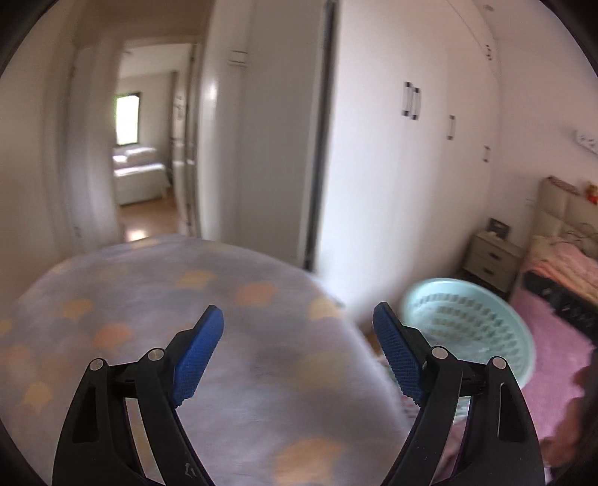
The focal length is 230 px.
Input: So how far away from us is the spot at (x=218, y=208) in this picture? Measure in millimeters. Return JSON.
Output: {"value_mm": 1027}
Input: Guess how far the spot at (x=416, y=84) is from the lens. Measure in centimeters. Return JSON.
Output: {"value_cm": 57}
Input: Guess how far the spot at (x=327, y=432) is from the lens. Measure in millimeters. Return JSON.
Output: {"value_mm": 142}
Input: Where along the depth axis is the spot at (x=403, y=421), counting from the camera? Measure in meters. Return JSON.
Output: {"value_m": 0.15}
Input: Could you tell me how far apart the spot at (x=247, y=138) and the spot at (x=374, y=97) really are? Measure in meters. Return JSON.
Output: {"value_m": 0.55}
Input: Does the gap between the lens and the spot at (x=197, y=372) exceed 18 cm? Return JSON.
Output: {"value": false}
